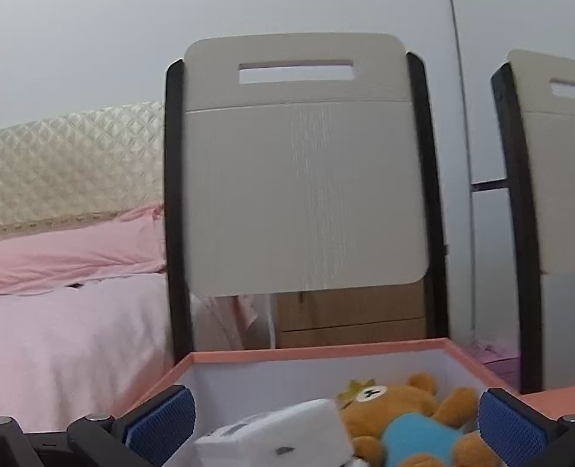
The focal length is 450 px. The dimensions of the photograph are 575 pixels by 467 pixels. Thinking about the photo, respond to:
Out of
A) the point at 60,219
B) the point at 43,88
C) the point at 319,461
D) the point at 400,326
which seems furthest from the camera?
the point at 43,88

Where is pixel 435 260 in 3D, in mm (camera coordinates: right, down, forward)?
(180, 31, 530)

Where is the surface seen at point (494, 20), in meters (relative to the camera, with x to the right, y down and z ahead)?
(0.611, -0.678, 1.168)

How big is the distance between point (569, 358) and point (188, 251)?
3.012ft

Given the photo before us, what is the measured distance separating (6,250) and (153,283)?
51.4cm

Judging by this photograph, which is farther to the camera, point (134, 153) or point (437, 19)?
point (437, 19)

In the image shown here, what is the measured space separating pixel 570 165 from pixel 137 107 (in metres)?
1.204

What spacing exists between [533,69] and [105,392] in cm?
67.1

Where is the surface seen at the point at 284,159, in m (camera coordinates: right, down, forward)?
(-0.005, -0.090, 0.545)

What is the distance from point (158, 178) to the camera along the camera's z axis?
1.312 m

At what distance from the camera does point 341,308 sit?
992mm

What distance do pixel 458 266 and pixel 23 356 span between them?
4.588 ft

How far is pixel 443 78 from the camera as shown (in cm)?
144.2

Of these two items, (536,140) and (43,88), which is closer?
(536,140)

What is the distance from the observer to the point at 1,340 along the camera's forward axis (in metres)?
0.343

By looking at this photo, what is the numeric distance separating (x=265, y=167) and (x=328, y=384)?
0.268 metres

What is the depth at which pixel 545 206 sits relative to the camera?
1.765 ft

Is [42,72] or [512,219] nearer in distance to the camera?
[512,219]

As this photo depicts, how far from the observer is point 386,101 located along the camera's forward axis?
55.3 centimetres

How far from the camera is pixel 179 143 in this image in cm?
54.3

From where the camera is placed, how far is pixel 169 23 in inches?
55.40

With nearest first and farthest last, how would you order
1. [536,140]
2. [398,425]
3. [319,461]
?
[319,461] < [398,425] < [536,140]

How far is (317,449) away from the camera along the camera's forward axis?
12.20 inches
